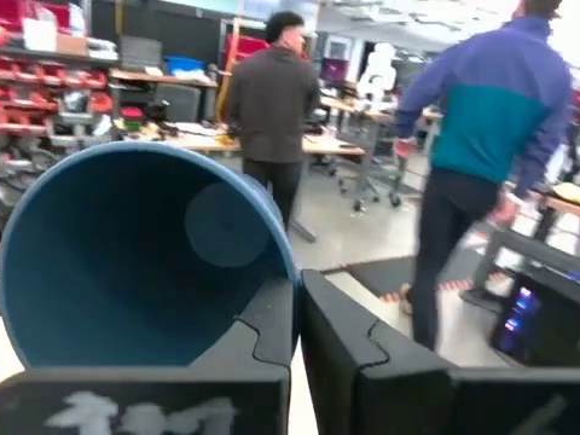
What's the extra depth of the point at (135,64) beyond the point at (93,117)? The gap is 164 cm.
For this image, determine the depth of the point at (447,288). That's 300 cm.
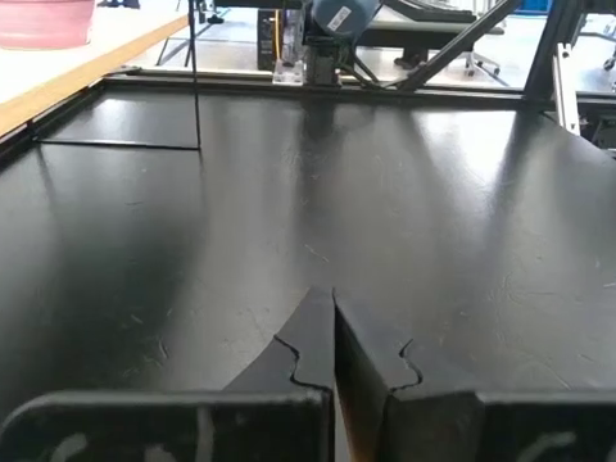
What's the extra depth of the point at (610,121) beyond the point at (478,127)? The gap is 11 cm.
For this image, determine the depth of the point at (361,361). That's 7 cm.
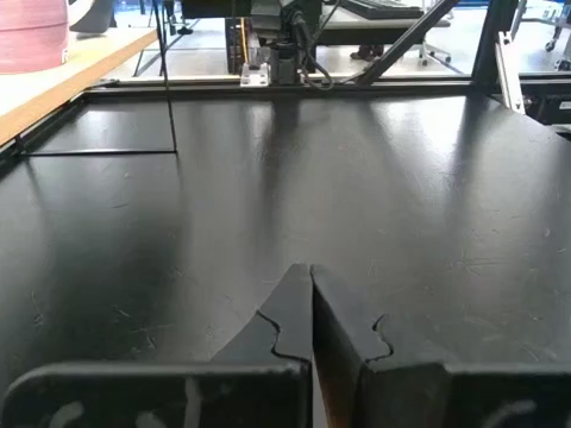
For this image, determine the depth of the point at (383,235). That's 35 cm.
